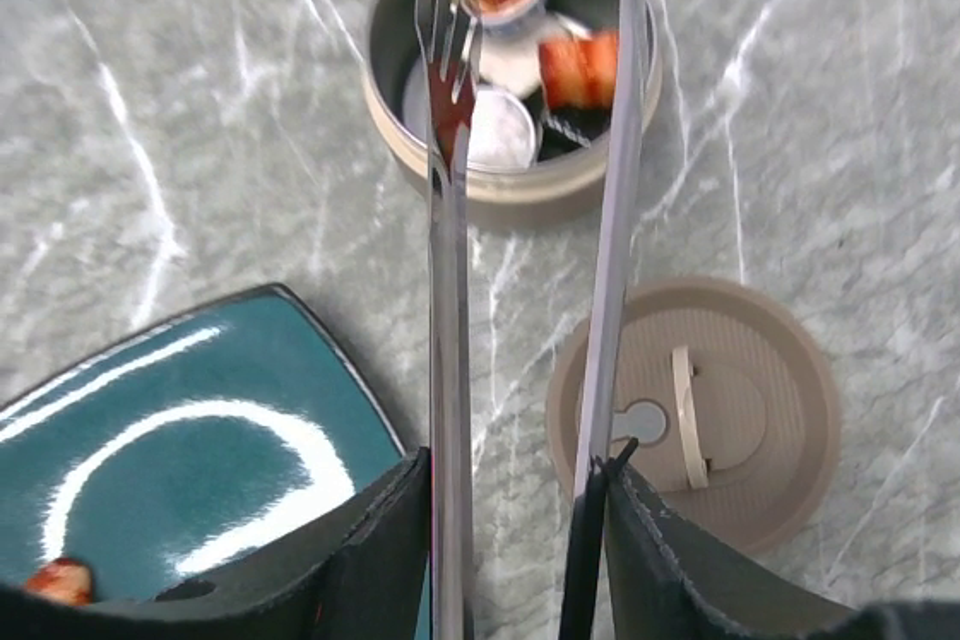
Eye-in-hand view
With respect to the gripper tips, the lateral displacement of the lid near (728, 402) is three inches right.
With respect to the gripper tips, the lateral displacement of the teal plate near (199, 438) is five inches left.
Ignoring sideways offset, the teal plate near (199, 438) is ahead of the fingertips along the gripper's axis by three inches.
Only counting the approach direction, the orange-red food near (575, 65) is forward of the fingertip plane by six inches.
In the gripper's forward direction, the gap from the tips to the lid near (728, 402) measures three inches.
